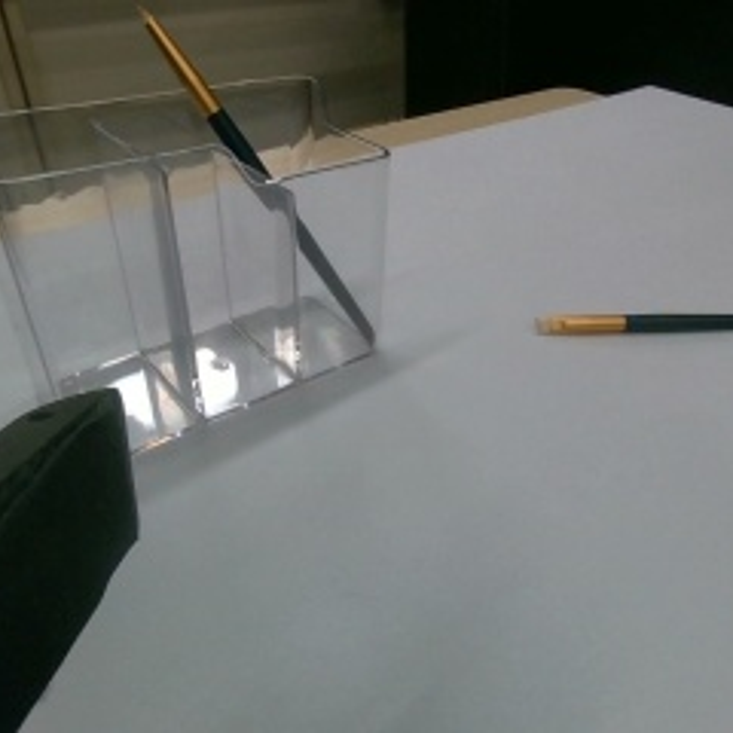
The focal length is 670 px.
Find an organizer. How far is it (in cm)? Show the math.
Location: (184, 309)
Opposite edges: (18, 296), (386, 163)
Size in the image = √((386 - 18)² + (296 - 163)²) = 391 px
True size ≈ 12.4 cm
Distance = focal length × true size / size in the image = 670 × 12.4 / 391 = 21.2 cm
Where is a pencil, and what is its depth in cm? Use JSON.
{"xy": [584, 325], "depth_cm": 30.2}
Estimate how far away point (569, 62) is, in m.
1.52
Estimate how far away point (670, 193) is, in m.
0.45
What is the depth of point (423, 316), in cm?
31.1
